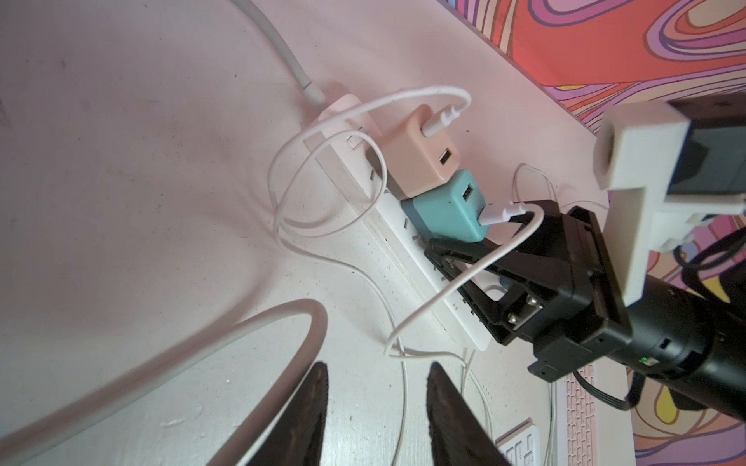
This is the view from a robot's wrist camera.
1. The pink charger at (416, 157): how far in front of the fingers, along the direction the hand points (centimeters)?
8.8 centimeters from the fingertips.
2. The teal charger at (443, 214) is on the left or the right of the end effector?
It's right for the teal charger at (443, 214).
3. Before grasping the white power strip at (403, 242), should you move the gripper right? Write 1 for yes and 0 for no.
1
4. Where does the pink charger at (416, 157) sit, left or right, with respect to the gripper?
For the pink charger at (416, 157), it's right.
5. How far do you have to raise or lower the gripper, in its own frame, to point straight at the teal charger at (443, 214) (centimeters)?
It's 2.0 centimeters up in the gripper's frame.
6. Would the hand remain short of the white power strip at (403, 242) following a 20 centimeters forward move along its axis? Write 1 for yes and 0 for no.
0
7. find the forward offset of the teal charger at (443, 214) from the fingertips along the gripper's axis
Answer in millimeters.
Close to 91 millimeters.
